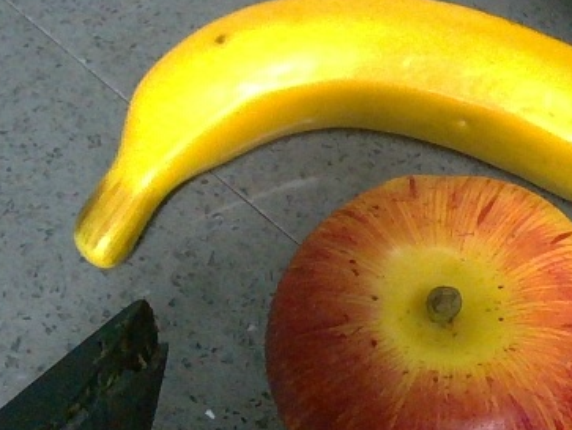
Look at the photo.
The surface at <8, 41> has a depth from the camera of 232 mm.
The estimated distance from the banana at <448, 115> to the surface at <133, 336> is 113 mm.
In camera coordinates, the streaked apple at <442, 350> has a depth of 102 mm.
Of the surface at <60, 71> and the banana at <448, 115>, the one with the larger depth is the surface at <60, 71>.
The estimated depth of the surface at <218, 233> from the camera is 195 mm.
